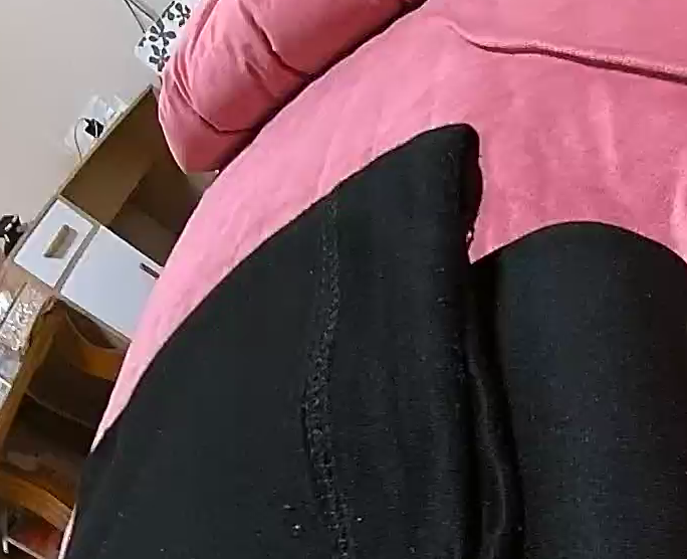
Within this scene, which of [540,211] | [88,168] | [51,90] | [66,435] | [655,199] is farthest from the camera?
[51,90]

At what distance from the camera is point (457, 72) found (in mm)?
353

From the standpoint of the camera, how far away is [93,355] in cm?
156.9

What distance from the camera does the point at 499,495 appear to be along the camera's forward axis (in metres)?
0.105

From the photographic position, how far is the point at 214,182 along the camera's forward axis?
862 millimetres

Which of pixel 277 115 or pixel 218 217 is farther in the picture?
pixel 277 115

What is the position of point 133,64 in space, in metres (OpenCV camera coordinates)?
(-0.825, -0.846, 2.165)

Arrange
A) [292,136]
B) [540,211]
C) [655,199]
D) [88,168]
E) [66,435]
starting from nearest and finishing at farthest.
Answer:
1. [655,199]
2. [540,211]
3. [292,136]
4. [66,435]
5. [88,168]

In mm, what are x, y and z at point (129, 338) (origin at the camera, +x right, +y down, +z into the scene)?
(-611, 127, 1683)

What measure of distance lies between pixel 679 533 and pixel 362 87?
0.480m

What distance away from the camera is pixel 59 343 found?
1.525m

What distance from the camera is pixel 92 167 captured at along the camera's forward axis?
6.491ft

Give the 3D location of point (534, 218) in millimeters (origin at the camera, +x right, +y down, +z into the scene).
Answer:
(61, -22, 198)

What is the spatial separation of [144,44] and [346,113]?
5.974 feet

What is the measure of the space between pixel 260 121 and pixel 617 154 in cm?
67.8

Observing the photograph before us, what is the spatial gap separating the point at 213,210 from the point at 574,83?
0.512 metres

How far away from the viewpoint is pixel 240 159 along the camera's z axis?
0.776 metres

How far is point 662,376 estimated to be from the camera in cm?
10.5

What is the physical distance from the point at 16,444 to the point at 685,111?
5.405 feet

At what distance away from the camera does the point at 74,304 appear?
1.600 meters

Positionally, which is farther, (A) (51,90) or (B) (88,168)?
(A) (51,90)

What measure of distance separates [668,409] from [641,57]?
0.168 meters

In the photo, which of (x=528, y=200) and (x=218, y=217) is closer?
(x=528, y=200)
